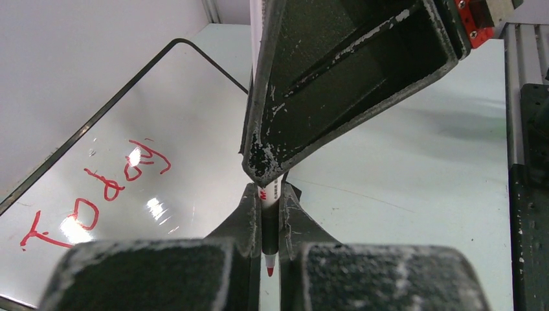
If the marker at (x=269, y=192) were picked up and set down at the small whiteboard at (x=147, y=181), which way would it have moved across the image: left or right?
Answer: left
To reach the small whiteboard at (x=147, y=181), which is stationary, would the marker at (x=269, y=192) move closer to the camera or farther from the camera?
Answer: farther
